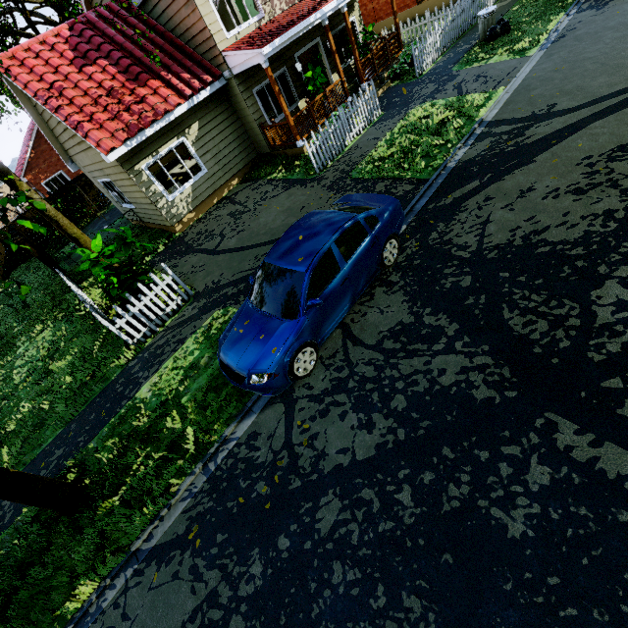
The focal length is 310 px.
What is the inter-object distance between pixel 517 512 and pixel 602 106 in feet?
28.3

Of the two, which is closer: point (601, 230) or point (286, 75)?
point (601, 230)

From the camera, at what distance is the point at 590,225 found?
5000 millimetres

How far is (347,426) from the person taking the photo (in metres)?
4.49

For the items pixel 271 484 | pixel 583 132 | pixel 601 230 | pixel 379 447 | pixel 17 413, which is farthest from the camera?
pixel 17 413

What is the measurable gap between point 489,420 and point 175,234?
40.9 ft

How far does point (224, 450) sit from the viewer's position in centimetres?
512

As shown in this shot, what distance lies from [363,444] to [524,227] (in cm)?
467

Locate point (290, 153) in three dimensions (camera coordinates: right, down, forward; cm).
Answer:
(-92, -637, 1247)

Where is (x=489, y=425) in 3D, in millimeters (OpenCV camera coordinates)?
(2094, 1331, 3754)

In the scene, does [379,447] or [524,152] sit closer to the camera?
[379,447]

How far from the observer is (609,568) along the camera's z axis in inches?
105

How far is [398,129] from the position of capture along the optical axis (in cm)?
1041

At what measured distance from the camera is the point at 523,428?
359cm

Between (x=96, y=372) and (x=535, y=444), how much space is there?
353 inches

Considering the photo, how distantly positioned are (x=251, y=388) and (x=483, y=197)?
597 cm

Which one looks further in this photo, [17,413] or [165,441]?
[17,413]

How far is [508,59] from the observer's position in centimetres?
1062

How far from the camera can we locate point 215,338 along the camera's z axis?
6.99 meters

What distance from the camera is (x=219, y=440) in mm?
5211

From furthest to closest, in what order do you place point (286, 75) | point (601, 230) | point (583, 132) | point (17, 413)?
point (286, 75) → point (17, 413) → point (583, 132) → point (601, 230)

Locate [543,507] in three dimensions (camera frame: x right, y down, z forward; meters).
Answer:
(2.26, 1.91, 3.09)

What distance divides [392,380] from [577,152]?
604 centimetres
